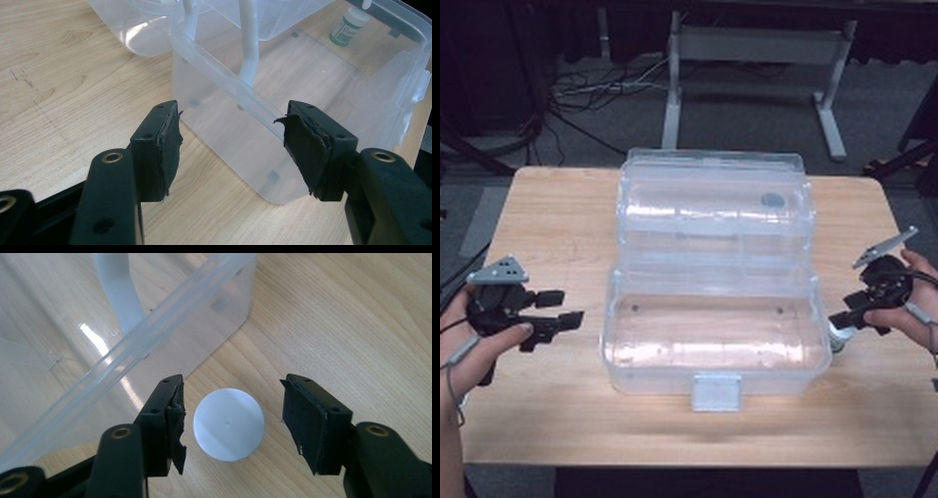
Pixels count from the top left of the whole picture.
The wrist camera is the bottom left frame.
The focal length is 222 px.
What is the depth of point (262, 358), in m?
0.179
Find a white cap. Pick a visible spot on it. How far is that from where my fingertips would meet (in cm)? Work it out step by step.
Where the fingertips would meet: pixel (233, 388), depth ≈ 11.2 cm
White cap: pixel (229, 423), depth ≈ 12.2 cm
Ahead = object depth - fingertip depth = 12.2 - 11.2 = 1.0 cm
Right of the fingertips ≈ -0.1 cm
Down from the fingertips ≈ 2.0 cm
Straight-line distance = √(ahead² + right² + down²) = √(1.0² + (-0.1)² + 2.0²) = 2.2 cm
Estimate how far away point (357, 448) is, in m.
0.064
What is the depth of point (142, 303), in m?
0.198
